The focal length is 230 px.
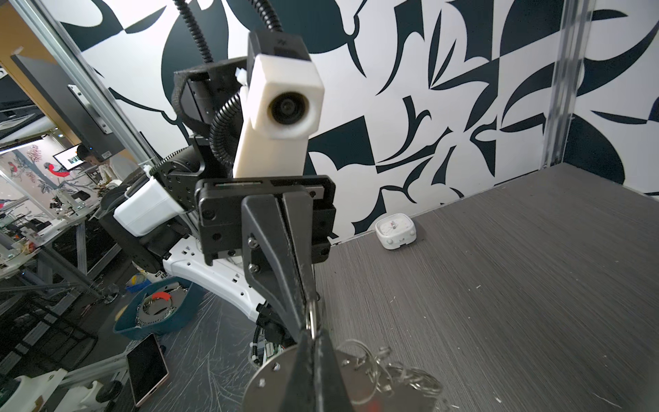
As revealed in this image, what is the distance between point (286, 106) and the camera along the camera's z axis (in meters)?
0.113

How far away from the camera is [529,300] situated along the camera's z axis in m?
0.398

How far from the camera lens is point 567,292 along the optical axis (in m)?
0.389

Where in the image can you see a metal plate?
(271, 379)

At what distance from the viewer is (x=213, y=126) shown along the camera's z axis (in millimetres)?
169

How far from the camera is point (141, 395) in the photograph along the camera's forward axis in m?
0.514

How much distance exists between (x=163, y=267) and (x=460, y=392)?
0.528 m

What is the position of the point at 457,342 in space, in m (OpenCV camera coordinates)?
(0.243, 0.214, 0.391)

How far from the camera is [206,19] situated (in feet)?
1.545

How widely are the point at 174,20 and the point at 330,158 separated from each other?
43.6 cm

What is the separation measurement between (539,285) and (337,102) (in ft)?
1.749

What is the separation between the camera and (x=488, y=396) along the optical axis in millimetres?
330

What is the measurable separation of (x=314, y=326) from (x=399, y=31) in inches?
23.72

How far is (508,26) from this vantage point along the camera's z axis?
20.13 inches

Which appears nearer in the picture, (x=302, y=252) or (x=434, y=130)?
(x=302, y=252)

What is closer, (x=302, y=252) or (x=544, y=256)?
(x=302, y=252)

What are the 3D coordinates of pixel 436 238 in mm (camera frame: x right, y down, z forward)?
(302, 69, 573)

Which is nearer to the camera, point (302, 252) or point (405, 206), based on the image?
point (302, 252)
